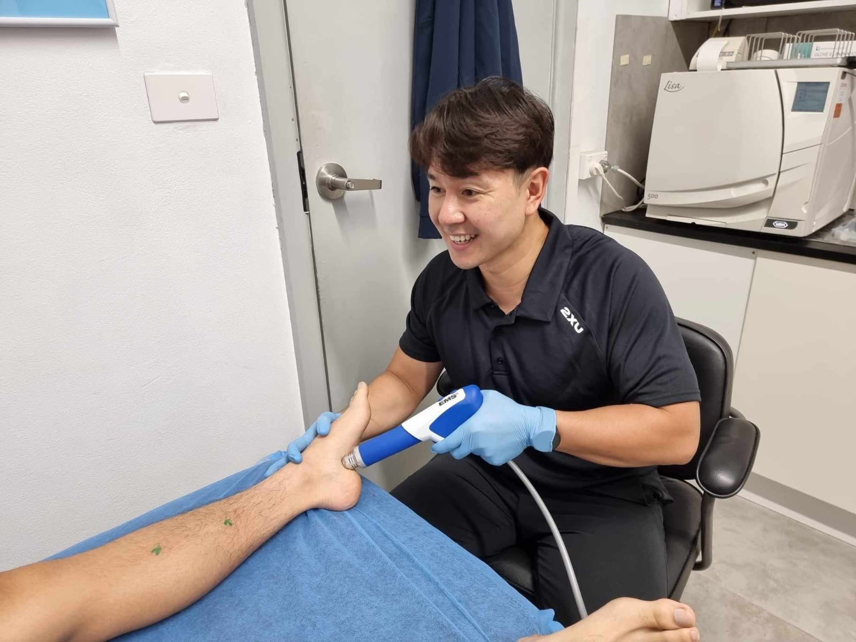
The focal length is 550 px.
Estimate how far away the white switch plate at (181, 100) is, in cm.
98.5
